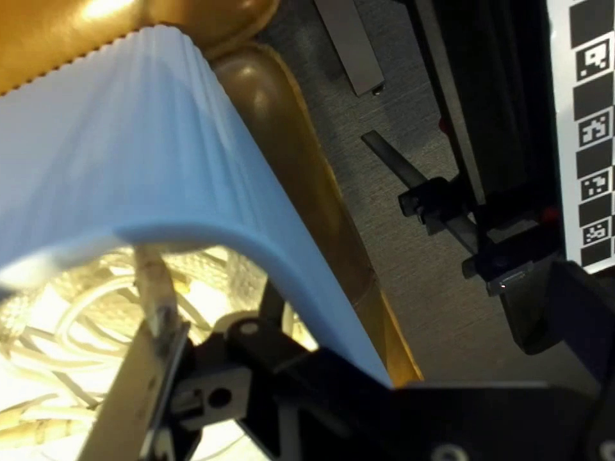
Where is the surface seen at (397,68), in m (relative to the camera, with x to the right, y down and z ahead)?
(0.199, -0.359, 1.028)

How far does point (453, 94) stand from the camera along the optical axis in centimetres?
27.2

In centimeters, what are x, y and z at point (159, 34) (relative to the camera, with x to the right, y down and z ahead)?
(-6.4, -8.6, 21.1)

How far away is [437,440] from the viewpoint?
7.0 centimetres

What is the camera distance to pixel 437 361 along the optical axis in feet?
5.71

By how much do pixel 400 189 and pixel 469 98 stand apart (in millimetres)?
960

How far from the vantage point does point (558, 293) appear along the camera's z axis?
5.91 inches

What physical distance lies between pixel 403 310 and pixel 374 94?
30.83 inches

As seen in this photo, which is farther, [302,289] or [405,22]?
[405,22]

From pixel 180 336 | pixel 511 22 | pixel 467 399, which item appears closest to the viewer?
pixel 467 399

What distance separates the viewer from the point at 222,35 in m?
0.23

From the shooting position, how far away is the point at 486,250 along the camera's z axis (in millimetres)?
320

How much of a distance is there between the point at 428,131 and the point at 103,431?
44.89 inches

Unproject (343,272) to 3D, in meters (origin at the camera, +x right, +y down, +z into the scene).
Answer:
(0.027, 0.032, 0.355)

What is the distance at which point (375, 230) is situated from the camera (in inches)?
50.84

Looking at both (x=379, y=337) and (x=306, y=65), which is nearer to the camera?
(x=379, y=337)

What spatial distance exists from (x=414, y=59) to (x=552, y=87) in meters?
0.87

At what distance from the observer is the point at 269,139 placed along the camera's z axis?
0.27 m

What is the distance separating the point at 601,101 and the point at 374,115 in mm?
874

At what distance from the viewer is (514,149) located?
0.990ft

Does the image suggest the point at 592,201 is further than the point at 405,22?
No

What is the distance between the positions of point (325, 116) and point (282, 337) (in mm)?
982

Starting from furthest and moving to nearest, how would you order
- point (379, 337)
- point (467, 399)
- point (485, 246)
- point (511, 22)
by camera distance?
point (379, 337) → point (485, 246) → point (511, 22) → point (467, 399)
